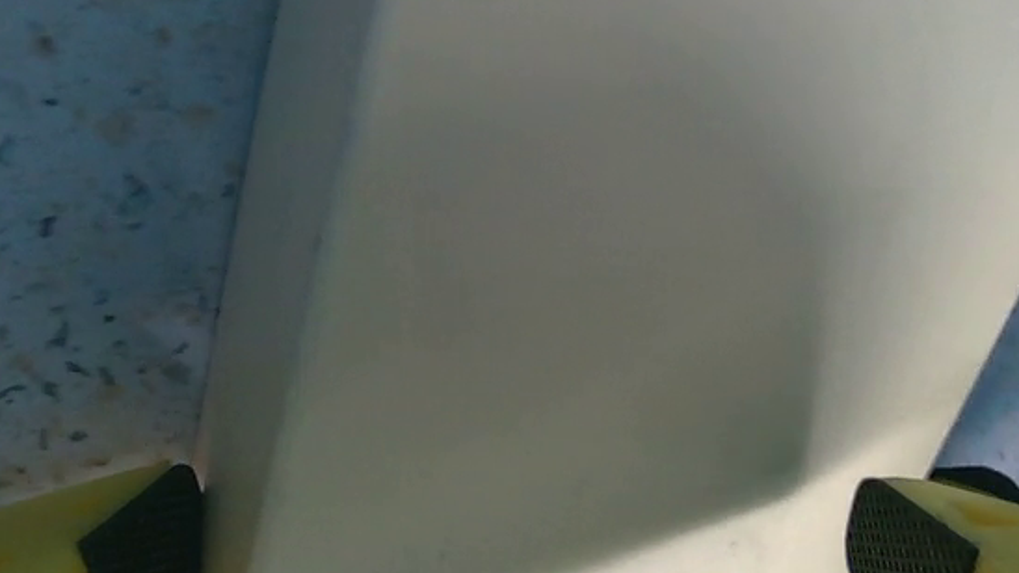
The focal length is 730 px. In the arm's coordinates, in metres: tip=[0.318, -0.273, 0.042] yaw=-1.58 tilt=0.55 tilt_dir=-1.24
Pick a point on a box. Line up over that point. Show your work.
Box: at (666, 209)
Going straight down, the gripper lands at: (528, 512)
Error right in the picture ≈ 0.014 m
Error up in the picture ≈ 0.040 m
Picture right, in the arm's axes = (cos(yaw), sin(yaw)) = (cos(-1.58), sin(-1.58)) = (-0.009, -1.000)
Picture up, in the arm's axes = (-sin(yaw), cos(yaw)) = (1.000, -0.009)
Move = error right * picture right + error up * picture up = 0.014 * (-0.009, -1.000) + 0.040 * (1.000, -0.009) = (0.040, -0.014) m
Goal = tip + move = (0.318, -0.273) + (0.040, -0.014) = (0.358, -0.287) m
Distance to move = sqrt(0.040^2 + (-0.014)^2) = 0.042 m
Lined up before the move (within 0.02 m)? 0.042 >= 0.02, so no
